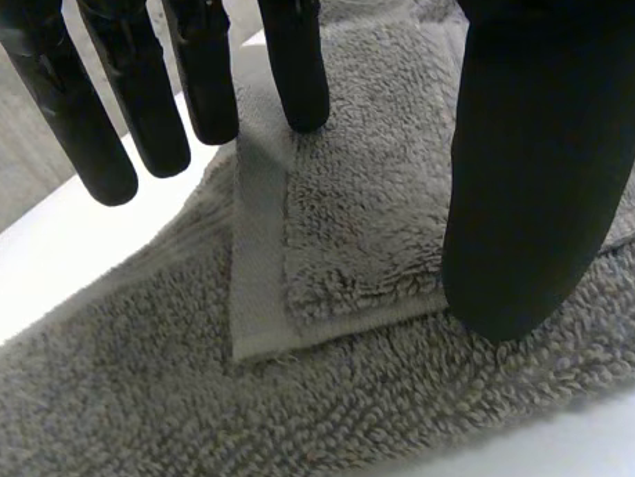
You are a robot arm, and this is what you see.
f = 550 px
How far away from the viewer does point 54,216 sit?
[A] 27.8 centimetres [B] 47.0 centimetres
[B]
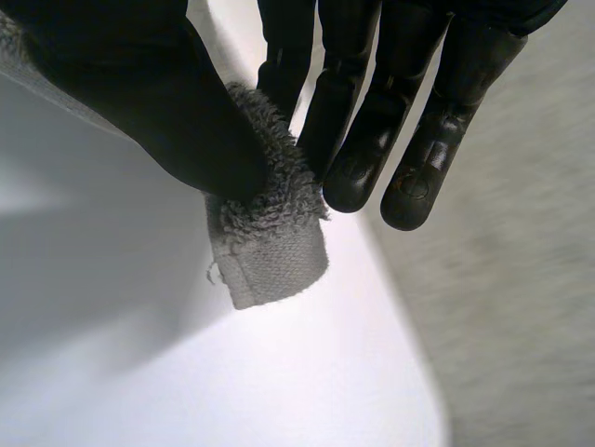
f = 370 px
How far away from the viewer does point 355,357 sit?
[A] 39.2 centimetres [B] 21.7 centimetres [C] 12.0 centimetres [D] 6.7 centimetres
[A]
